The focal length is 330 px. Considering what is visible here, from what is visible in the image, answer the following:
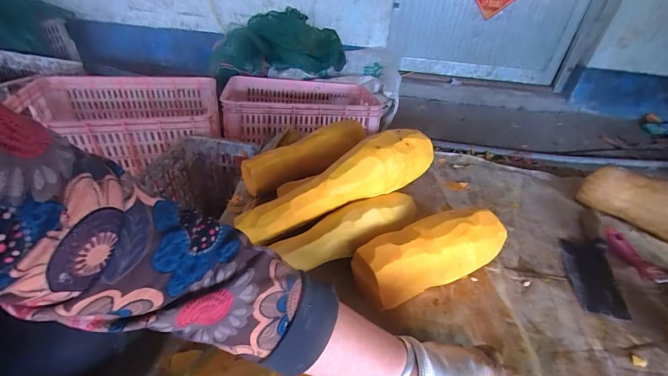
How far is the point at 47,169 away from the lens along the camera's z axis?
0.557 ft

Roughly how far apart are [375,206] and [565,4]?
1.653 metres

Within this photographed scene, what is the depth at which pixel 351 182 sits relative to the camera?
0.525m

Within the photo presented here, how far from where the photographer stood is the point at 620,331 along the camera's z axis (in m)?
0.482

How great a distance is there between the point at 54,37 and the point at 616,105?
2.783m

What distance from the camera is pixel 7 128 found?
16.2cm

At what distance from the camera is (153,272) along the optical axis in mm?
208

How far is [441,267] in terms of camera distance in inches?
18.34

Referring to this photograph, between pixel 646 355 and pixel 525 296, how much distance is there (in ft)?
0.522

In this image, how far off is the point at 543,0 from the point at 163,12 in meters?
1.816

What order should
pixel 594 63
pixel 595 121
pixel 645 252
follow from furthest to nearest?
pixel 595 121 → pixel 594 63 → pixel 645 252

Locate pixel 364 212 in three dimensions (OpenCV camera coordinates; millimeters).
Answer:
(49, 38, 518)

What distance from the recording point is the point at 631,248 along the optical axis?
610mm

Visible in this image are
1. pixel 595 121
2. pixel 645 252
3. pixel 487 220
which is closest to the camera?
pixel 487 220

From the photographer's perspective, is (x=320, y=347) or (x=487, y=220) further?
(x=487, y=220)

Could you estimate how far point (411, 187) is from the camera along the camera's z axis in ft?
2.407

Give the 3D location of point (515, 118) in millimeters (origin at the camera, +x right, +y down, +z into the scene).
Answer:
(895, -344, 1612)

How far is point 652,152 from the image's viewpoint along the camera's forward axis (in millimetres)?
1457

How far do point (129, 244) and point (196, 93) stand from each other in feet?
3.492

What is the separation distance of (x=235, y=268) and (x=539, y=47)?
1957 millimetres

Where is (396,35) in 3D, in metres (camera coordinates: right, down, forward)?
(0.316, -0.775, 1.659)

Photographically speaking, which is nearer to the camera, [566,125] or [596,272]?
[596,272]
